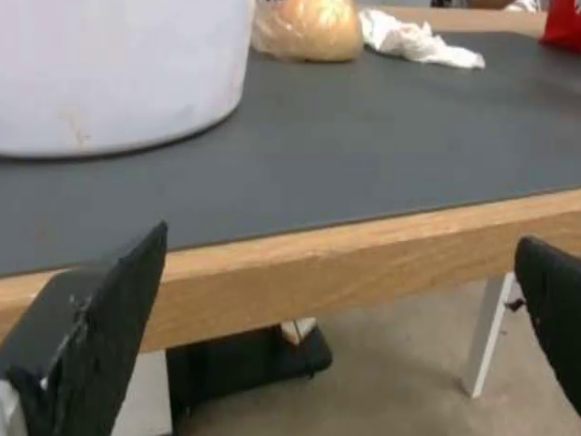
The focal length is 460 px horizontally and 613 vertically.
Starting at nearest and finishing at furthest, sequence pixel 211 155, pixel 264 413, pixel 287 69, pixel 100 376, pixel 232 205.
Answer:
pixel 100 376
pixel 232 205
pixel 211 155
pixel 287 69
pixel 264 413

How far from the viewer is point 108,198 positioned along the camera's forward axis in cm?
19.6

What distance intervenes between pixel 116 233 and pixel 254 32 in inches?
10.46

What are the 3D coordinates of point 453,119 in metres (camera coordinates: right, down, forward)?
(0.110, -0.050, 0.306)

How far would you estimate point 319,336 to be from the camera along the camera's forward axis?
133.6cm

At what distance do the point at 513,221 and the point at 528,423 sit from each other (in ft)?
3.81

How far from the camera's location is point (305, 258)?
18.1cm

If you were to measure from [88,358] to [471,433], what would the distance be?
1.23 metres

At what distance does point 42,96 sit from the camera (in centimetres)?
20.0

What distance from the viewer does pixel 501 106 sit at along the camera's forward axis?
34.1 cm

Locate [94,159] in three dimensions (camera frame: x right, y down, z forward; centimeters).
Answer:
(-9.5, -2.1, 22.4)

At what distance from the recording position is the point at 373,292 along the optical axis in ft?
0.65

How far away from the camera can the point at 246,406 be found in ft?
3.86

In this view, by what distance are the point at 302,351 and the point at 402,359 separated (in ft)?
1.01

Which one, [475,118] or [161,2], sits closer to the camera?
[161,2]

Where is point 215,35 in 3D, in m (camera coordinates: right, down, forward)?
(-0.039, -0.070, 0.239)

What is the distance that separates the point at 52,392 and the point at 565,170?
0.27m

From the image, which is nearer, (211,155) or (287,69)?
(211,155)

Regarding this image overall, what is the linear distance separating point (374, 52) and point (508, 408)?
1030 mm

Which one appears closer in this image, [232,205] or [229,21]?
[232,205]

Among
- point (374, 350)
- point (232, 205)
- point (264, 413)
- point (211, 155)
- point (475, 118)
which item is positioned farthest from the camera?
point (374, 350)

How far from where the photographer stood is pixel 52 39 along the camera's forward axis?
0.19 m

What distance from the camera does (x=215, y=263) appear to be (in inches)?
6.75
